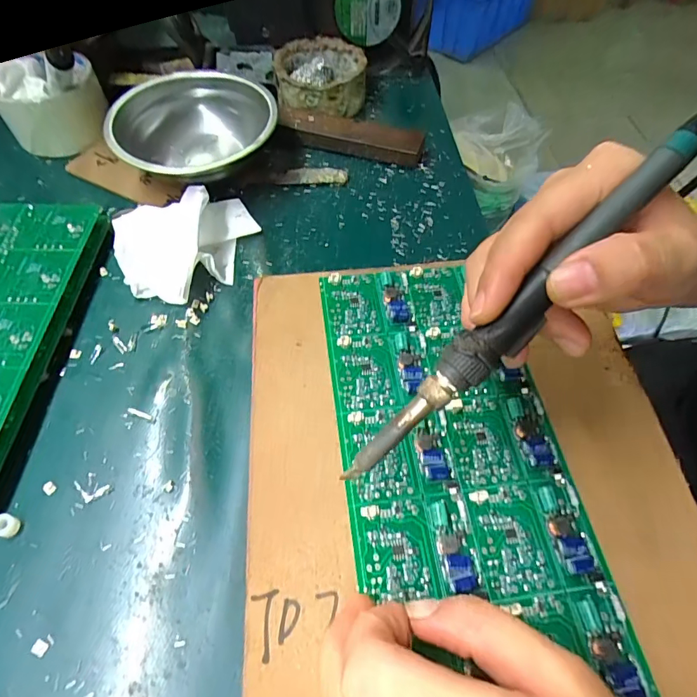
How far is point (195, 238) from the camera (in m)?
0.29
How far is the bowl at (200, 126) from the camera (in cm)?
35.4
